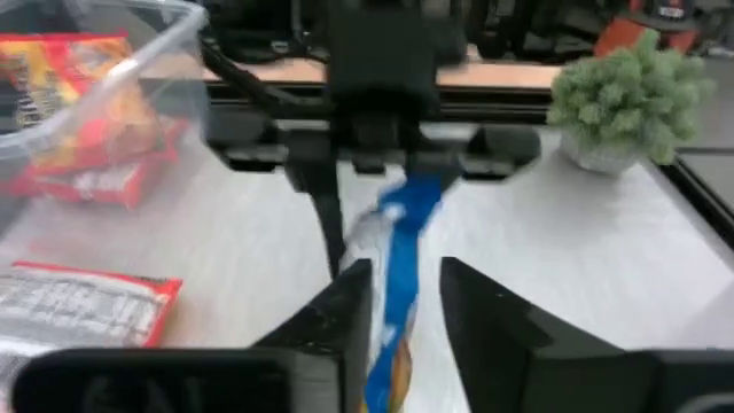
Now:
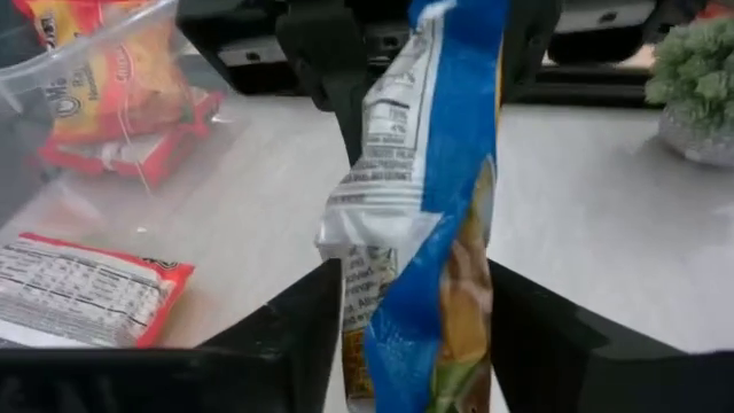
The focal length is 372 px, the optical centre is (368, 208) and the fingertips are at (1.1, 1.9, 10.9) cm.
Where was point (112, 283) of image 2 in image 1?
[112, 301]
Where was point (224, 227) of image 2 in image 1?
[203, 244]
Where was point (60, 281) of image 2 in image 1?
[63, 303]
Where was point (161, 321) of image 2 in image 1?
[159, 330]
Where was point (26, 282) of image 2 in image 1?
[32, 306]
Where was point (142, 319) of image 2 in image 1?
[143, 329]
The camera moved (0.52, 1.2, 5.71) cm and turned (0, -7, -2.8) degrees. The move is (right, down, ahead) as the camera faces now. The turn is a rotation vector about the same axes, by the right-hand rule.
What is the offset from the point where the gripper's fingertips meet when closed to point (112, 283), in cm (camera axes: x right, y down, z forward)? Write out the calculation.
Match in image 1: (112, 301)
Lens distortion: small
With the camera's turn undone = (112, 301) rotated by (0, 7, 2.8) degrees = (170, 284)
Parallax in x = 170 − 112 = 58 px
Pixels from centre = 170 − 368 = -198 px
Depth = (focal length × move right − pixels from centre × move ahead) ÷ parallax = (372 × 0.52 − (-198) × 5.71) ÷ 58 = (193.44 − (-1130.58)) ÷ 58 = 1324.02 ÷ 58 = 22.8 cm
Right of the camera ≈ -15.8 cm
Down from the camera ≈ 4.7 cm
Offset = (right, down, depth) − fingertips = (-15.8, 4.7, 22.8) − (1.1, 1.9, 10.9) = (-16.9, 2.8, 11.9) cm
Would closing now pinch that exact spot? no
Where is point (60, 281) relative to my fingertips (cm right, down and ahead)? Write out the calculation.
Match in image 1: (63, 303)
Lens distortion: small
With the camera's turn undone = (63, 303) rotated by (0, 7, 2.8) degrees = (129, 282)
Parallax in x = 129 − 60 = 69 px
Pixels from centre = 129 − 368 = -239 px
Depth = (focal length × move right − pixels from centre × move ahead) ÷ parallax = (372 × 0.52 − (-239) × 5.71) ÷ 69 = (193.44 − (-1364.69)) ÷ 69 = 1558.13 ÷ 69 = 22.6 cm
Right of the camera ≈ -19.0 cm
Down from the camera ≈ 4.5 cm
Offset = (right, down, depth) − fingertips = (-19.0, 4.5, 22.6) − (1.1, 1.9, 10.9) = (-20.1, 2.6, 11.7) cm
Would closing now pinch that exact spot? no
